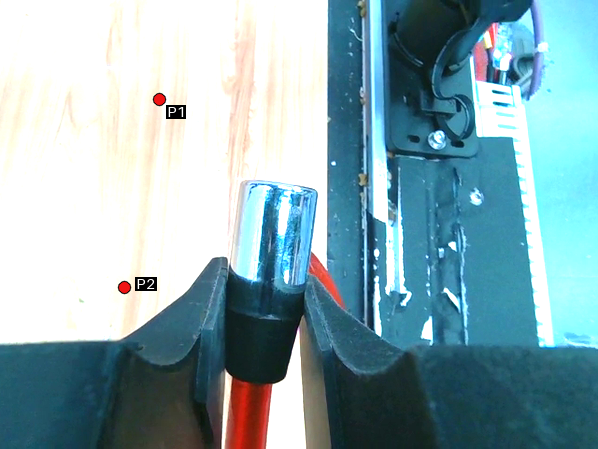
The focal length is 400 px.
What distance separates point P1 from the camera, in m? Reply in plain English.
Around 0.286m.
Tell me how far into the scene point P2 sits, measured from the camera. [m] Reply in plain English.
I'd estimate 0.247m.
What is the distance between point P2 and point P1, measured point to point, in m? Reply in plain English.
I'd say 0.136m.
